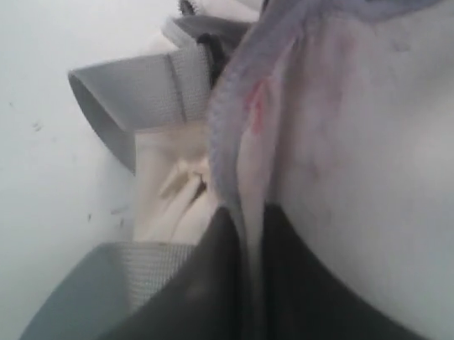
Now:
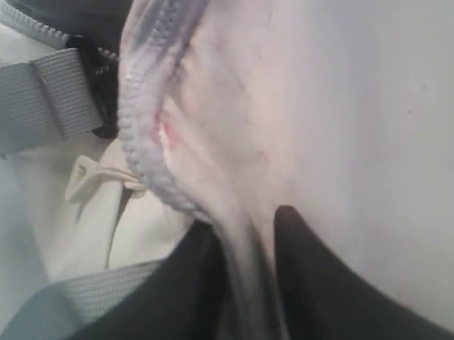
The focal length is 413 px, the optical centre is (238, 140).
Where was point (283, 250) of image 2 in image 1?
on the gripper
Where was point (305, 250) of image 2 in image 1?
on the gripper
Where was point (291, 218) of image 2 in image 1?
on the gripper
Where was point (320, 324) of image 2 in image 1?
on the gripper
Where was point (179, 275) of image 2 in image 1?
on the gripper
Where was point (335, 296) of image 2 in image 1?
on the gripper
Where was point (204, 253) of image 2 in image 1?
on the gripper
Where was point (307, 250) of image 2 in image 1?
on the gripper
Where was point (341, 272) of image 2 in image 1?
on the gripper
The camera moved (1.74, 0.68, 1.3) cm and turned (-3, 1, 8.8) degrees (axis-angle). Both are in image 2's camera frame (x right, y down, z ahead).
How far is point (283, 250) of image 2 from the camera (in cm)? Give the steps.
In image 1: it moves with the camera, so can't triangulate
Estimated depth ≈ 10.0 cm
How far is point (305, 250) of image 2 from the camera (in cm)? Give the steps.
In image 1: it moves with the camera, so can't triangulate
Estimated depth ≈ 9.1 cm
